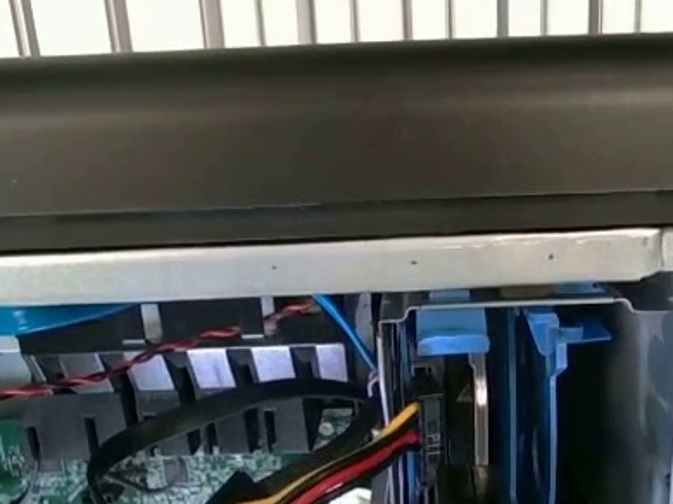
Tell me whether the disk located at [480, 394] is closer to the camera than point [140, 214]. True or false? False
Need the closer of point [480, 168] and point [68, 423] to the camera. Point [480, 168]
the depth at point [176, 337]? About 0.214 meters
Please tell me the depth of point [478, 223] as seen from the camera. About 0.136 meters
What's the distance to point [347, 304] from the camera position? About 0.209 meters
